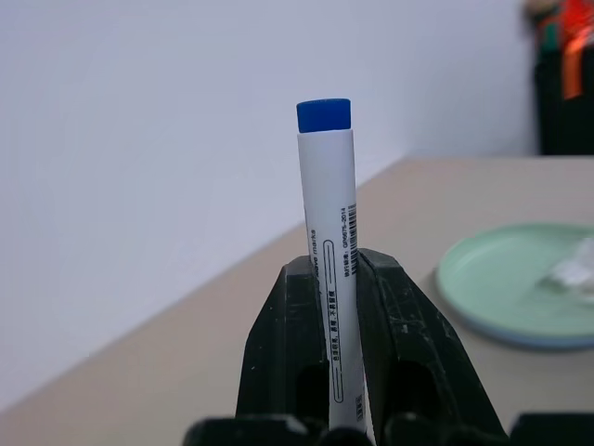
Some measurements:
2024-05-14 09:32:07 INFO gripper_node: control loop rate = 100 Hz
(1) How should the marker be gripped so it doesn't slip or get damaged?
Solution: Firmly but gently, around its barrel
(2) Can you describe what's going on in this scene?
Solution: A black gripper is holding a white marker with a blue end above a beige tabletop. A pale green plate with something whitish on it sits to the right, next to a plain pale wall. A blurry dark object with some orange-red on it is in the background.
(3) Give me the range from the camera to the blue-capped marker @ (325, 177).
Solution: 0.084 metres.
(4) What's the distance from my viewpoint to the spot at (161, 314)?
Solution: 0.570 metres.
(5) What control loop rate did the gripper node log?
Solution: 100 Hz
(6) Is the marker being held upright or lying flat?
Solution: Held roughly upright
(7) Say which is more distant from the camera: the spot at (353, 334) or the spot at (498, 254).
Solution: The spot at (498, 254).
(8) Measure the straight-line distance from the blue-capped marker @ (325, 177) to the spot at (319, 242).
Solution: 0.015 metres.
